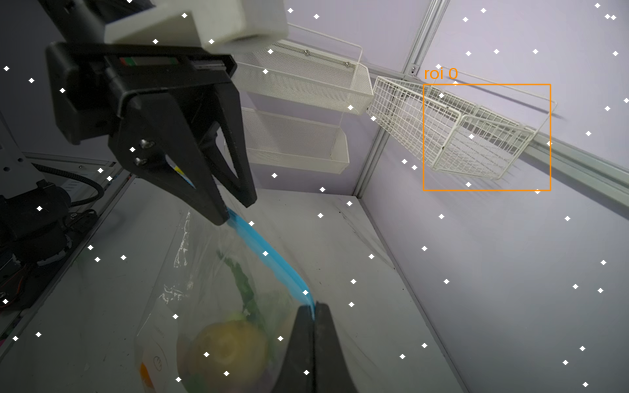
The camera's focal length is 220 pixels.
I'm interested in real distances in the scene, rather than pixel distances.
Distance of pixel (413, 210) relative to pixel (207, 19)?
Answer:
24.4 in.
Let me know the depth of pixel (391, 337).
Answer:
17.6 in.
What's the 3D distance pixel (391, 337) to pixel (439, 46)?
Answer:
26.1 in.
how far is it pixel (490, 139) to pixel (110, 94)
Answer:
21.2 in.
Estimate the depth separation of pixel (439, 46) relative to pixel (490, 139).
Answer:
6.0 in.
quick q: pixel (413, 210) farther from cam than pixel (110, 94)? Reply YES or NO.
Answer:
YES.
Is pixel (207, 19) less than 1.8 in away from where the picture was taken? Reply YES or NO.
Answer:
NO.
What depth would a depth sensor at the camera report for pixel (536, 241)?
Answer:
13.7 in.
